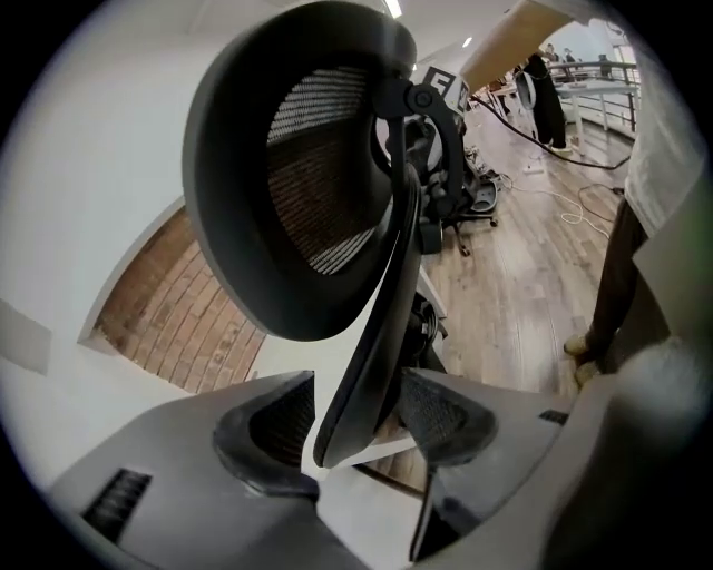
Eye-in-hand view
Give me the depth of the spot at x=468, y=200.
1244 millimetres
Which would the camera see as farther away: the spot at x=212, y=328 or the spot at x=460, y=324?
the spot at x=460, y=324
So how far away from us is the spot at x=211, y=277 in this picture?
602 millimetres
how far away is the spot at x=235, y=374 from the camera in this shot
629 millimetres
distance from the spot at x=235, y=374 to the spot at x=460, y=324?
1377 millimetres
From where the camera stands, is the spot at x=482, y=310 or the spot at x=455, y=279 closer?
the spot at x=482, y=310
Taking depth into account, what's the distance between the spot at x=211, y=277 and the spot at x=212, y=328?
226 millimetres
